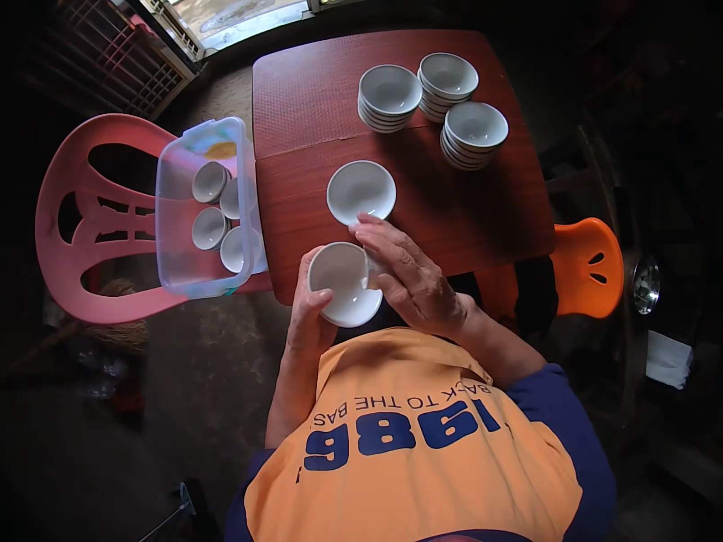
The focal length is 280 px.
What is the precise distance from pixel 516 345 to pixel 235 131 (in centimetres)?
57.9

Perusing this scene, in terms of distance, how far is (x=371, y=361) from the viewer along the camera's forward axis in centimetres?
37.5

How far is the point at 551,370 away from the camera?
31.6cm

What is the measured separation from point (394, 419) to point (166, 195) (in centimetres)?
62.8

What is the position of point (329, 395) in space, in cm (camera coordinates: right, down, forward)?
(-4.0, 15.2, 31.4)

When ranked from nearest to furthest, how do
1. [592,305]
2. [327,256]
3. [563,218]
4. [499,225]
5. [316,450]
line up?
[316,450], [327,256], [499,225], [592,305], [563,218]

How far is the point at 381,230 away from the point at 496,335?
0.197 m

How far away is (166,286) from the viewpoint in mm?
445

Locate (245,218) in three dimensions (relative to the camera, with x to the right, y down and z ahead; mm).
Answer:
(-195, -88, 434)

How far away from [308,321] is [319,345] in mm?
63

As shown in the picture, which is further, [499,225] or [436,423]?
[499,225]

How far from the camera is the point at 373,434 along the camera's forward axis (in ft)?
0.754

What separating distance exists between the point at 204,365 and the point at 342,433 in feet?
3.430

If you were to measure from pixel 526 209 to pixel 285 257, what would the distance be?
0.462 m

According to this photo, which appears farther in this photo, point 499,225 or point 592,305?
point 592,305

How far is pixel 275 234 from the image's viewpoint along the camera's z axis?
1.596ft

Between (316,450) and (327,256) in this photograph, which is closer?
(316,450)

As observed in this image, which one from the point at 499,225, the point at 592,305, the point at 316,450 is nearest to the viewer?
the point at 316,450

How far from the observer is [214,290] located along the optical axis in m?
0.450

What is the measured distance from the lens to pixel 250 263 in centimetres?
43.3

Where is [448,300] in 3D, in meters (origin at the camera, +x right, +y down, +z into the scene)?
(0.089, 0.030, 0.275)

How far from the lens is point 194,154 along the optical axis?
1.667ft

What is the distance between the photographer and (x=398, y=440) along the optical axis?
0.721ft
